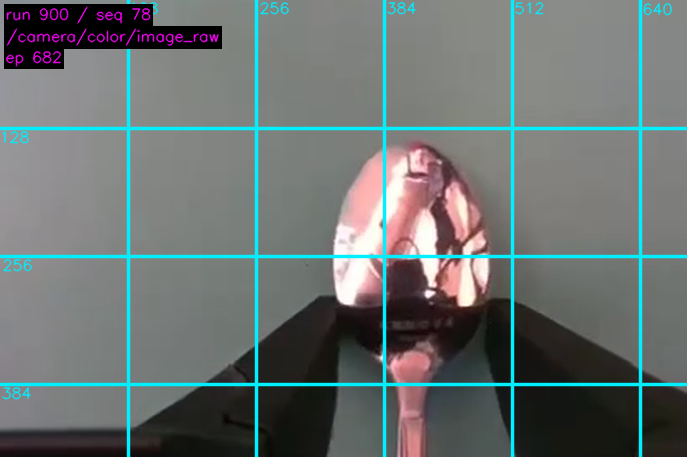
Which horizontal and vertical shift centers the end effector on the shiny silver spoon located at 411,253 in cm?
0.2 left, 1.8 up
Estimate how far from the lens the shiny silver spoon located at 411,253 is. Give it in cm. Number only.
9.4
